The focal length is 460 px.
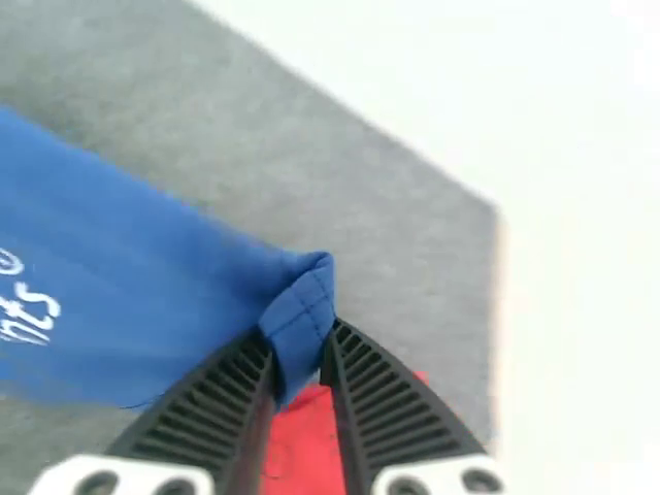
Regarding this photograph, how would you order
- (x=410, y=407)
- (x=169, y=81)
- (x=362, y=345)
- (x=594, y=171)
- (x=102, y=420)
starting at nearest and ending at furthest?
(x=410, y=407), (x=362, y=345), (x=102, y=420), (x=169, y=81), (x=594, y=171)

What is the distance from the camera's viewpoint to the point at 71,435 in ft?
1.008

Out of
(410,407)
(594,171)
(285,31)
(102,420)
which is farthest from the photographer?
(594,171)

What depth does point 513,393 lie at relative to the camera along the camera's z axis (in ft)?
1.886

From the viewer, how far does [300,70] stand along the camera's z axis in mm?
519

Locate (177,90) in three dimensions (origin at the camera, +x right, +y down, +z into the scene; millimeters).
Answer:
(-147, -144, 424)

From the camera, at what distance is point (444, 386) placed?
1.684 feet

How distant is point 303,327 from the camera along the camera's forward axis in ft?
0.408

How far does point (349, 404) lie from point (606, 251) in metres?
0.580

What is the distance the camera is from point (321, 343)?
0.127m

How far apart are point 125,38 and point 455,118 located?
0.360m

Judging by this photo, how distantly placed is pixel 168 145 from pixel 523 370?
0.496 m

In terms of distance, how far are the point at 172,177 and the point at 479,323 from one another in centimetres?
39.4

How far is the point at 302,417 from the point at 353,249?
18.7cm

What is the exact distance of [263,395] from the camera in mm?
104

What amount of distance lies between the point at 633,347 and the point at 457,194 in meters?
0.278

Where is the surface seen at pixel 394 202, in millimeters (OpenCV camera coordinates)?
(65, -54, 550)

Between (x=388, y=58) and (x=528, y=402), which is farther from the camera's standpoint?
(x=528, y=402)

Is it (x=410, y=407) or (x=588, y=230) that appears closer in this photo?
(x=410, y=407)

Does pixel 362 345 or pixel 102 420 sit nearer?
pixel 362 345

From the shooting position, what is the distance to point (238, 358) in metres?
0.111

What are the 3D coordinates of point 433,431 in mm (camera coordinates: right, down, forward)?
(18, 35, 88)

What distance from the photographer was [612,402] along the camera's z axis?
1.822 ft
